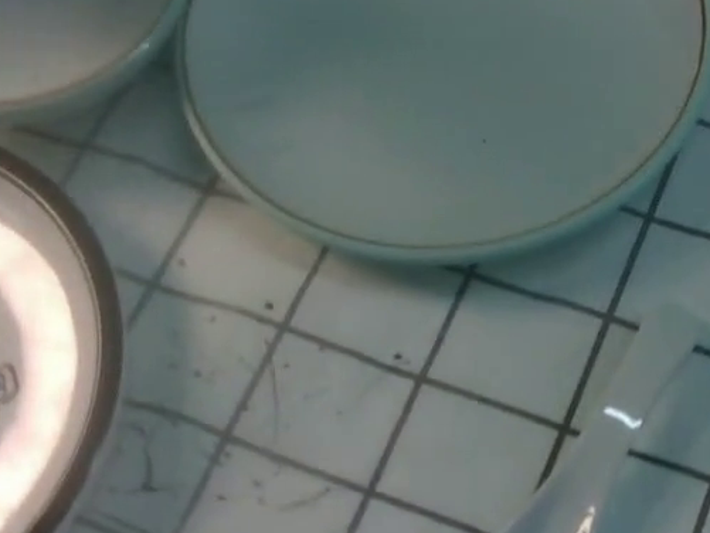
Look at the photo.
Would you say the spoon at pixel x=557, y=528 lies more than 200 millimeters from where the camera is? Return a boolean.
True
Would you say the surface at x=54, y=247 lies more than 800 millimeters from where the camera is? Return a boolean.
False
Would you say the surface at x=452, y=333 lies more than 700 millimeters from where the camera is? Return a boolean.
False
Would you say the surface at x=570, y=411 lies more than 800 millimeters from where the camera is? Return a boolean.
False
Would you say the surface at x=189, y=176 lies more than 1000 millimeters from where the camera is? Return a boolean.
False
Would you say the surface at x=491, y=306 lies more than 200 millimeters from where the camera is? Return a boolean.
True
